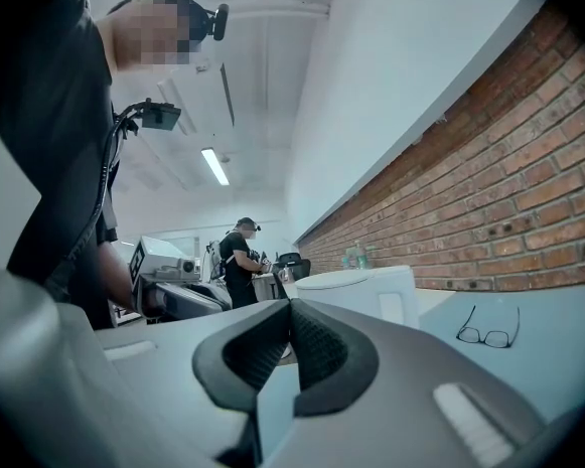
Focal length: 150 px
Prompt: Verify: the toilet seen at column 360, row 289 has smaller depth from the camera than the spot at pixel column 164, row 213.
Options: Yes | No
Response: Yes

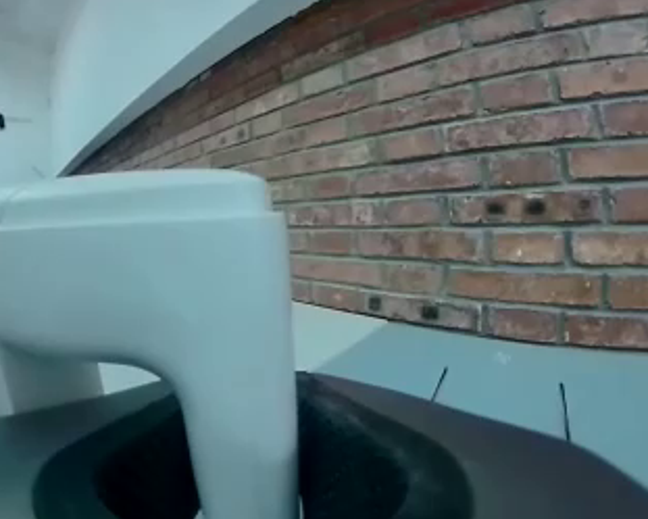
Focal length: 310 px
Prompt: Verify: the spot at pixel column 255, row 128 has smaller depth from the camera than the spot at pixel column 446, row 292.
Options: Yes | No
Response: No

